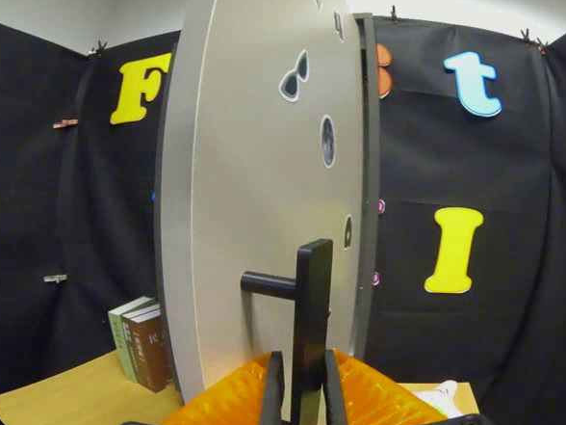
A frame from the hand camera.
Q: Where along the depth axis is the spot at pixel (517, 20), counting from the camera?
(A) 117.7 cm (B) 73.4 cm
A: B
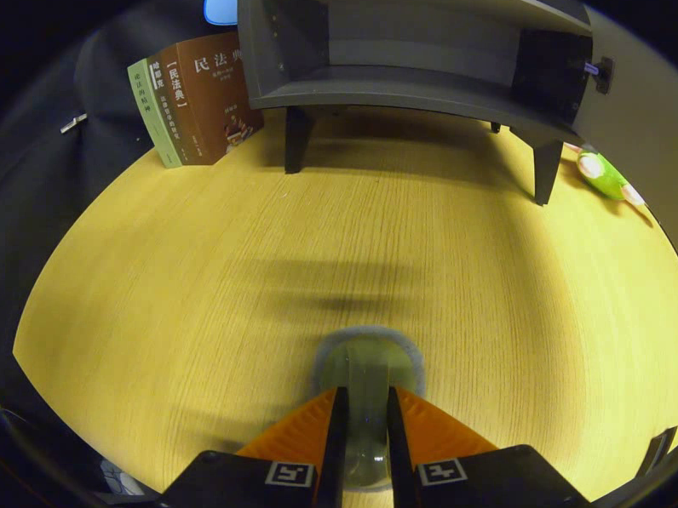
Q: Where along the depth axis is the table seen at (171, 301), counting from the camera?
(A) 6.0 cm (B) 48.2 cm (C) 24.1 cm (D) 12.1 cm
A: C
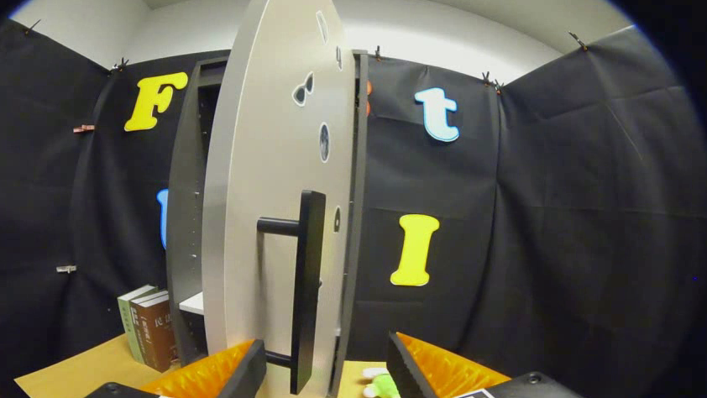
Q: Where along the depth axis is the spot at pixel (521, 372), counting from the camera?
(A) 334.0 cm (B) 70.9 cm (C) 153.9 cm
A: B
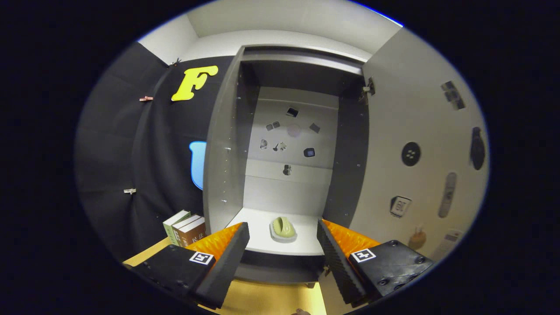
Q: Where along the depth axis is the cabinet seen at (227, 145), counting from the camera?
(A) 119.7 cm (B) 35.5 cm (C) 65.2 cm
A: B
